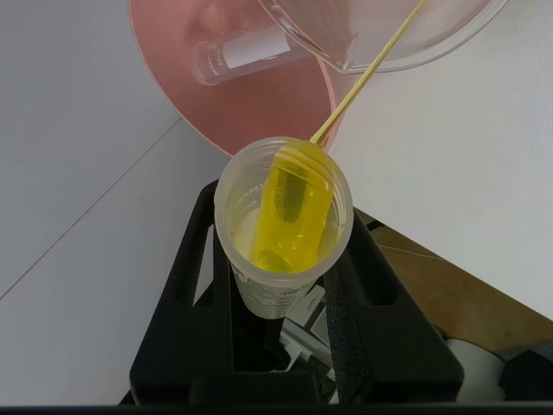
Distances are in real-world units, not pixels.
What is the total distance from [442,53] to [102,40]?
0.922 feet

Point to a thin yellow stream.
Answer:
[366,75]

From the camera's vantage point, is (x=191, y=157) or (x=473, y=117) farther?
(x=191, y=157)

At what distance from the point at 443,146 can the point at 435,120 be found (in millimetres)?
23

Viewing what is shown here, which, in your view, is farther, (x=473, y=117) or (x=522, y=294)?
(x=522, y=294)

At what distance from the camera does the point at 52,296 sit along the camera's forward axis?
385 millimetres

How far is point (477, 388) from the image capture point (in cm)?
209.7

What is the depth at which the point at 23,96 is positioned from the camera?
0.838ft

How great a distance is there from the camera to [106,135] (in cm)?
34.9

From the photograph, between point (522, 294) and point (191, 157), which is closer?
point (522, 294)

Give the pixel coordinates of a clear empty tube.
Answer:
[246,55]

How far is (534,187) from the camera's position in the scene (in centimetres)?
25.4

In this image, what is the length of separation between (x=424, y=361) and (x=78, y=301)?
45.3 cm

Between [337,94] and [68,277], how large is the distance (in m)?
0.361

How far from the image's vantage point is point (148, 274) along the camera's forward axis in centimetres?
54.2

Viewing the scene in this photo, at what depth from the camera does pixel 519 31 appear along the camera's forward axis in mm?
191

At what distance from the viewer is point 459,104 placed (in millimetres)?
239

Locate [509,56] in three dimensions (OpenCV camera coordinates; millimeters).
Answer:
(120, -78, 203)

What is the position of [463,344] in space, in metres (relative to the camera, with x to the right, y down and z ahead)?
(1.054, 0.778, 2.212)
